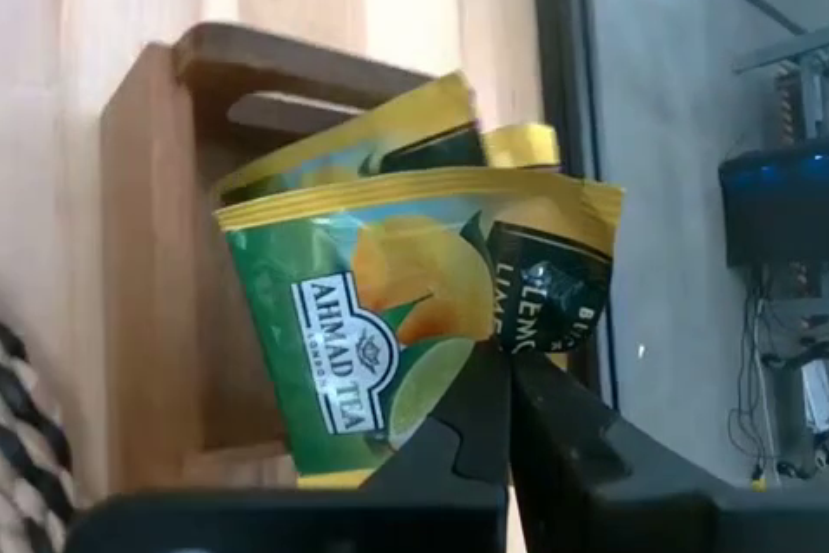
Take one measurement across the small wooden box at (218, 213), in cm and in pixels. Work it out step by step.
Real size ≈ 11.1 cm
Edges: (111, 485), (287, 40)
Apparent size = √((287 − 111)² + (485 − 40)²) = 479 px
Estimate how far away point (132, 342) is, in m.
0.12
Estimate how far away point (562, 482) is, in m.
0.07
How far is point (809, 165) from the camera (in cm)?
212.2
